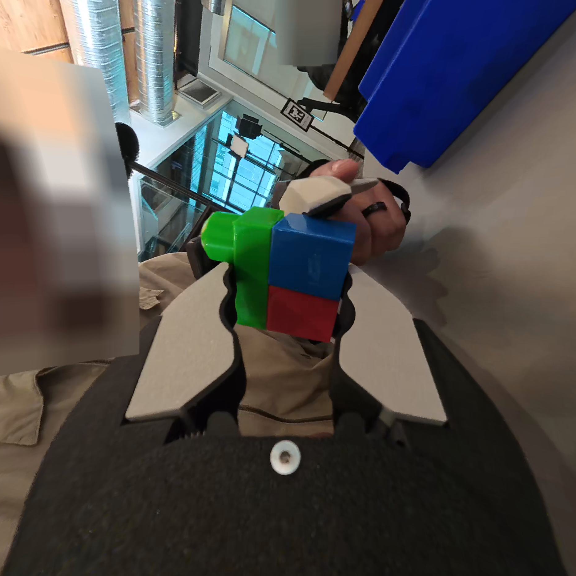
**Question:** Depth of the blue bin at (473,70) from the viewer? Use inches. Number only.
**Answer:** 8.6

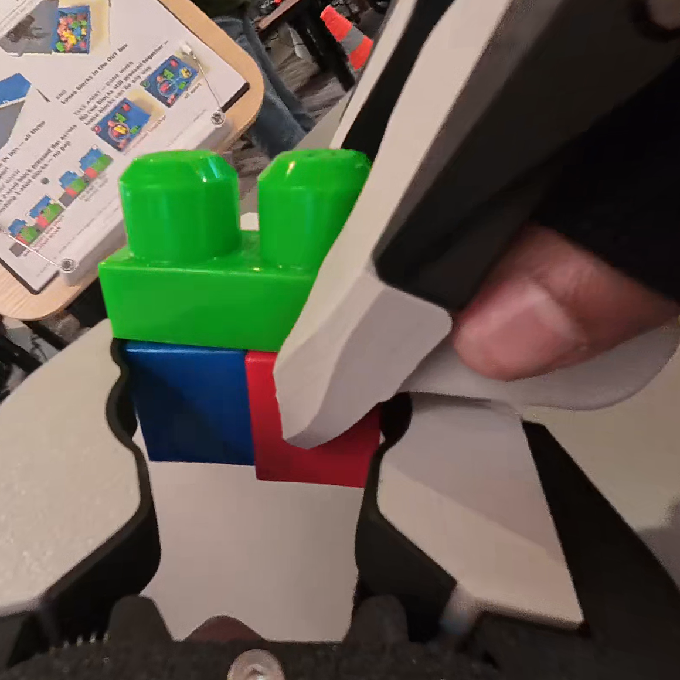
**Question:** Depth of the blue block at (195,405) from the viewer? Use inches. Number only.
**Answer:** 4.6

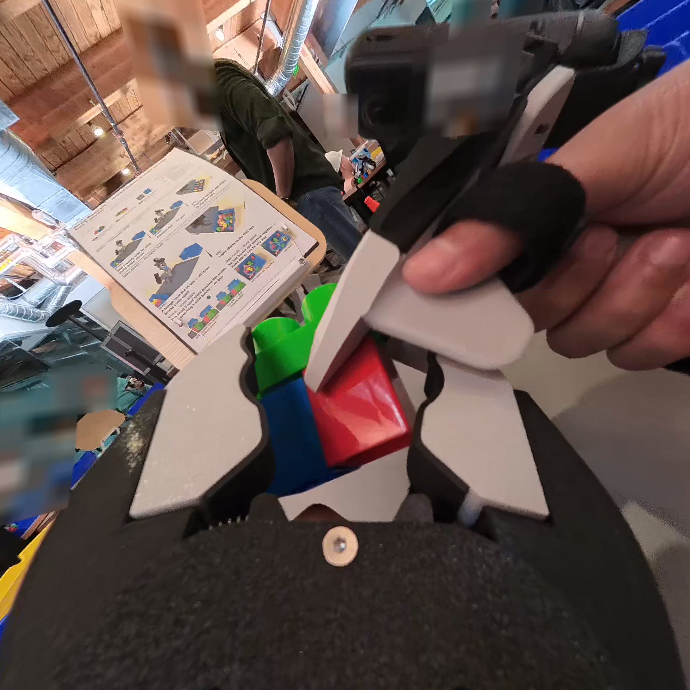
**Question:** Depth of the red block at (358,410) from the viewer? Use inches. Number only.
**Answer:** 4.0

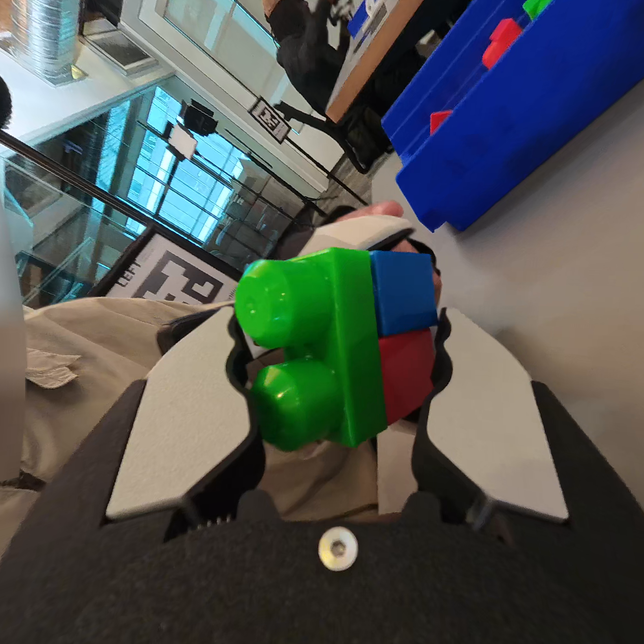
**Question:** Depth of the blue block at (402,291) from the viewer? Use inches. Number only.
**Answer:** 4.6

